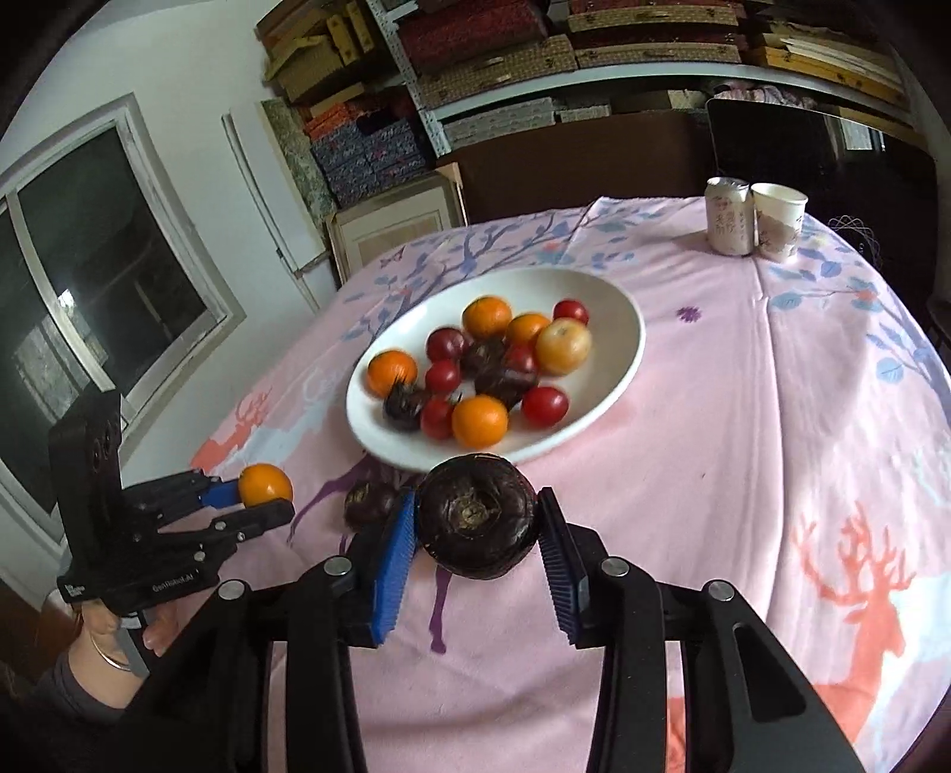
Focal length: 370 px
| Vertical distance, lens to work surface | 195 millimetres |
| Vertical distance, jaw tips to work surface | 84 millimetres |
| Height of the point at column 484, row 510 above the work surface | 101 millimetres |
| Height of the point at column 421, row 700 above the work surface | 0 millimetres |
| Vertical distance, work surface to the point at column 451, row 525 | 102 millimetres |
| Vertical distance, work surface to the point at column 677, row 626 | 110 millimetres |
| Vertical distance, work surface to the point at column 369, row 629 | 129 millimetres |
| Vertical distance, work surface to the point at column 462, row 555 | 98 millimetres |
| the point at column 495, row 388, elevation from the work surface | 38 millimetres |
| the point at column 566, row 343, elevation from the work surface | 35 millimetres |
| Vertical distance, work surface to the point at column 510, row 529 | 99 millimetres |
